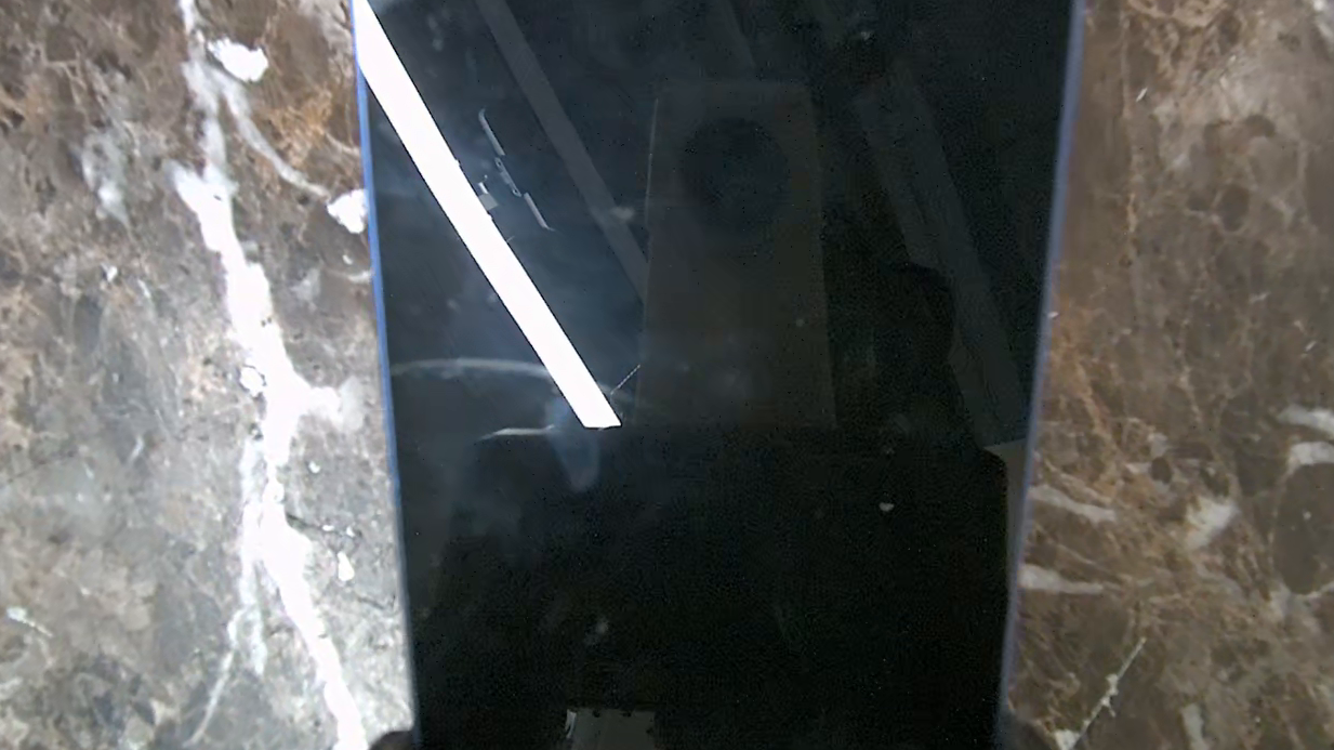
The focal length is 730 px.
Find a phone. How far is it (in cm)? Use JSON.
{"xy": [716, 31], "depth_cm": 7.1}
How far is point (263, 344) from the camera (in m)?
0.154
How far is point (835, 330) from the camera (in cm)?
7.6
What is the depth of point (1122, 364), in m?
0.170
